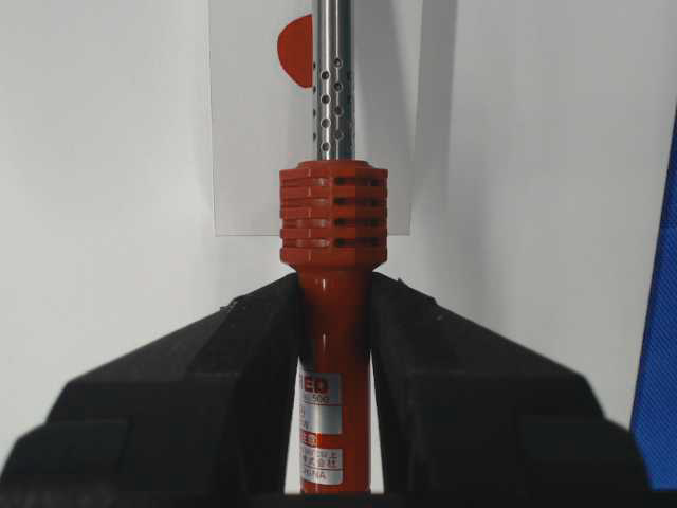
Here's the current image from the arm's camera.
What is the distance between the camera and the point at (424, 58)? 19.6 cm
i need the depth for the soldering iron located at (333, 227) 14.6 cm
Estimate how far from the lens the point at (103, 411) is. 7.5 cm
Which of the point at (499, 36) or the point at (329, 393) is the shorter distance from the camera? the point at (329, 393)
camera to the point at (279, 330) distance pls 12.0 cm
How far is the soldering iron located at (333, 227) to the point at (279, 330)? 3.4 cm
